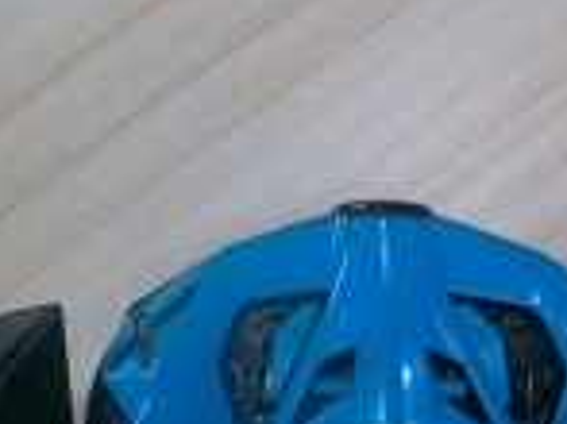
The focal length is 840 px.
Q: Relative to the camera, is point (202, 325) nearer than point (499, 106)?
A: Yes.
Q: Measure the straight-line distance from point (86, 291) to point (202, 325).
A: 3.9 centimetres.
Q: I'd like the distance from the camera to point (291, 183).
A: 12.5 centimetres.
